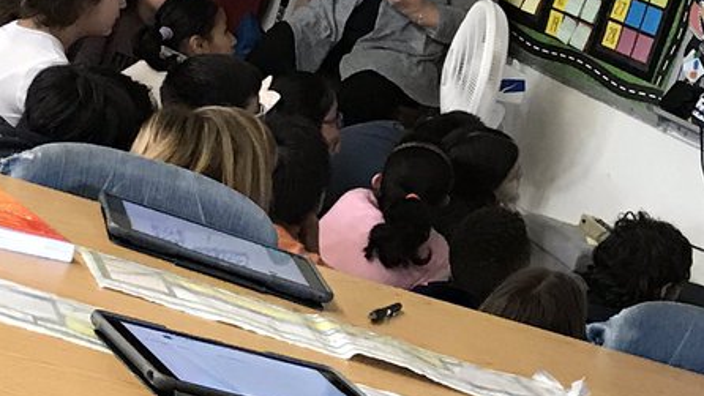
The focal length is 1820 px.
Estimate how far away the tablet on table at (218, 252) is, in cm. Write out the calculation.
Edge pixels: (103, 217), (329, 289)
Physical size ~ 30.2 cm
Size in pixels = sqrt((329 - 103)**2 + (289 - 217)**2) = 237 px
Depth = focal length * physical size / size in pixels = 1820 * 30.2 / 237 = 231.9 cm
